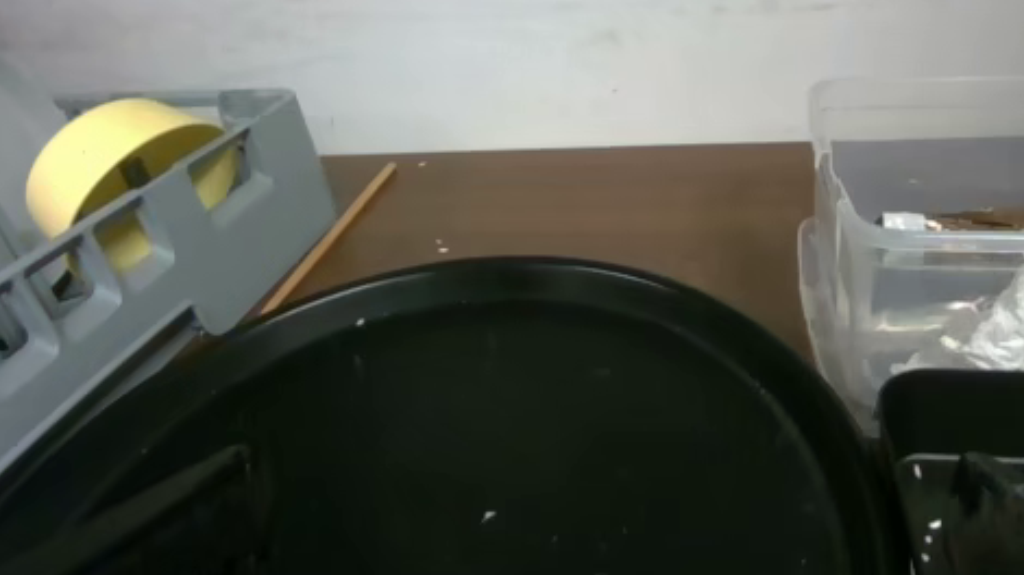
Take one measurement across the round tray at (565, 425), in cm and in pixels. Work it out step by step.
True span ≈ 35.6 cm
Edges: (71, 437), (860, 440)
Span in the image = √((860 - 71)² + (440 - 437)²) = 789 px
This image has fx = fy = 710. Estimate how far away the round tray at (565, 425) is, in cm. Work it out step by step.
Distance from the camera = focal length · true span / span in the image = 710 · 35.6 / 789 = 32.0 cm
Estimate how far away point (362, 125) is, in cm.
65.3
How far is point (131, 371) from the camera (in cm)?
36.1
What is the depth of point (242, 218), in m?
0.446
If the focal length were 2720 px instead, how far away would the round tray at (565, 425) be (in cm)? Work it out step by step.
Distance from the camera = focal length · true span / span in the image = 2720 · 35.6 / 789 = 122.7 cm
